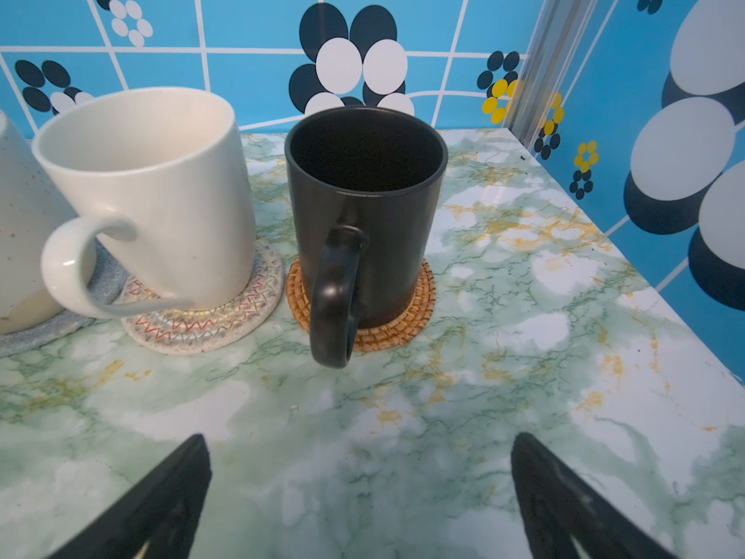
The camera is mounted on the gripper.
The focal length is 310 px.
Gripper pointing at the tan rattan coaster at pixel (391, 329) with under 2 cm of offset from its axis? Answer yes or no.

No.

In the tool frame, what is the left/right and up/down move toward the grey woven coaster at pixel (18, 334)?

In gripper coordinates, pointing the fingers straight at the grey woven coaster at pixel (18, 334) calls for a shift of 20.2 cm left and 2.7 cm down.

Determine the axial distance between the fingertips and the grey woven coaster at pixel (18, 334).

Close to 8.8 cm.

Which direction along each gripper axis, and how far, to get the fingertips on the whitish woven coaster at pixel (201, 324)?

Shift 9.6 cm left, 2.8 cm down and 10.0 cm forward.

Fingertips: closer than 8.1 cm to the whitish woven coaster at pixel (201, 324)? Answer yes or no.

No.

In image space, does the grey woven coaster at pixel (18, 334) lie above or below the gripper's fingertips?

The grey woven coaster at pixel (18, 334) appears above the gripper's fingertips in the photo.

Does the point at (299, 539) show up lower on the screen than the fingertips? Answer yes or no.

Yes.

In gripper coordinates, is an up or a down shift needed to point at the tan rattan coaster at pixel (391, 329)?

For pointing at the tan rattan coaster at pixel (391, 329), the required vertical shift in the gripper's frame is down.

